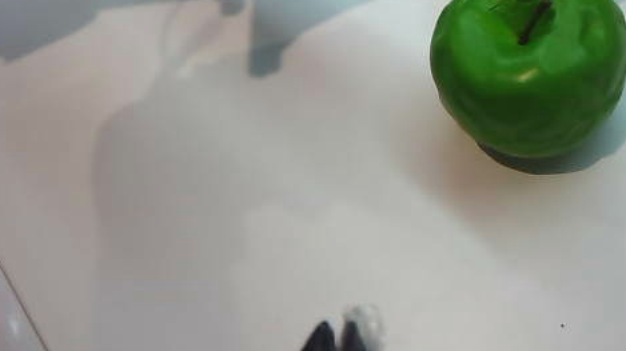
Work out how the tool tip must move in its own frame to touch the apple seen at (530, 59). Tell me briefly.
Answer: Shift 55 millimetres right, 23 millimetres down and 136 millimetres forward.
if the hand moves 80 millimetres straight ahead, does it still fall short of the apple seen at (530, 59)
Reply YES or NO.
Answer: YES
